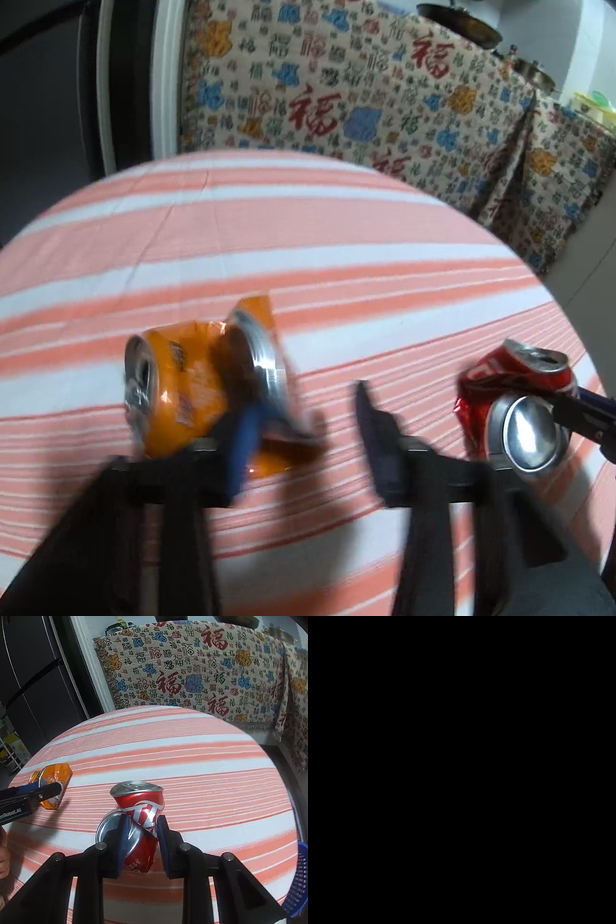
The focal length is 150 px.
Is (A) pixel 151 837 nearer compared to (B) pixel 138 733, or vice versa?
(A) pixel 151 837

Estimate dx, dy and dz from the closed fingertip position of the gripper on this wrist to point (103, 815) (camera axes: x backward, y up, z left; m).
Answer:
(-0.060, -0.019, 0.061)

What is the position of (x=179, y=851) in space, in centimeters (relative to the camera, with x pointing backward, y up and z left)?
(-7.1, -4.5, -1.5)

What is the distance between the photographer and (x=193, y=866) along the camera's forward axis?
0.06 metres

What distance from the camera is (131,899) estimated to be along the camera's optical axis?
4.12 inches

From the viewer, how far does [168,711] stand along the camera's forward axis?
39.1cm

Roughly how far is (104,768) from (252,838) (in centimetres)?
25.9

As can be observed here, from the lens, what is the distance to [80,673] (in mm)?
545

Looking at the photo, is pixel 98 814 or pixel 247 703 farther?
pixel 247 703

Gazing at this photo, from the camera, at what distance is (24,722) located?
29.61 inches

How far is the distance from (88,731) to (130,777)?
25.6 centimetres

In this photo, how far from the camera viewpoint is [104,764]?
10.45 inches

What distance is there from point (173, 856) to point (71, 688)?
2.852 ft

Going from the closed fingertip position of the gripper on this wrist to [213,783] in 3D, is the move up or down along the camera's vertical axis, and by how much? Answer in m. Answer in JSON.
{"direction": "up", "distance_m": 0.026}

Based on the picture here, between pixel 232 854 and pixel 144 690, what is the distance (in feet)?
2.50

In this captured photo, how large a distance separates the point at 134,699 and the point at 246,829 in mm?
757

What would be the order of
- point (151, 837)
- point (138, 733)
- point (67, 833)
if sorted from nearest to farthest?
1. point (151, 837)
2. point (67, 833)
3. point (138, 733)

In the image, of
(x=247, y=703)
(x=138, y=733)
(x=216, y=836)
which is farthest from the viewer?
(x=247, y=703)

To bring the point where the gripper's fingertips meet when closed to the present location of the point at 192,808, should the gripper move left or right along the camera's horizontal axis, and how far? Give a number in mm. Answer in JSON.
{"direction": "right", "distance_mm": 59}

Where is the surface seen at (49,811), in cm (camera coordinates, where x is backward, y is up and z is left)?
(-20.0, -7.2, 18.3)

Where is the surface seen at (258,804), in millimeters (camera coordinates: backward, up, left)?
(-159, -44, -145)

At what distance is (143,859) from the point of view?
99mm

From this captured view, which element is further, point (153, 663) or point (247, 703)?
point (247, 703)

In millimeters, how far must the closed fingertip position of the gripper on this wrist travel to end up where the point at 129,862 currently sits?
43

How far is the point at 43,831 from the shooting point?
17.3 cm

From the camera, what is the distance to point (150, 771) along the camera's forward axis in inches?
9.23

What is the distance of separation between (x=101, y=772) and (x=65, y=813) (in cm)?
9.8
